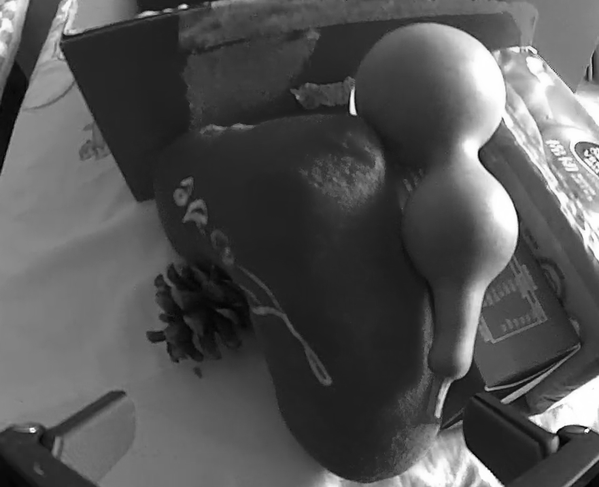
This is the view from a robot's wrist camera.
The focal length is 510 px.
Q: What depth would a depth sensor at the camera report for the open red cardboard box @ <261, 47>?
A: approximately 8.7 inches
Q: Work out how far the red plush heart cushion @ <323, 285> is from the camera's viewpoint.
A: approximately 6.4 inches
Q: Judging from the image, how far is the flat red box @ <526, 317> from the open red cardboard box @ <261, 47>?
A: approximately 6.4 inches
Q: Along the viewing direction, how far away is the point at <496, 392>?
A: approximately 6.3 inches
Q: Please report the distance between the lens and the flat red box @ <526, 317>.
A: approximately 6.5 inches
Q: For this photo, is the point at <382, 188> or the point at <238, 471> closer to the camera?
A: the point at <382, 188>
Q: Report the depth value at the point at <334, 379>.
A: approximately 6.5 inches
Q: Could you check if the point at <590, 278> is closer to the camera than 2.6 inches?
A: nope
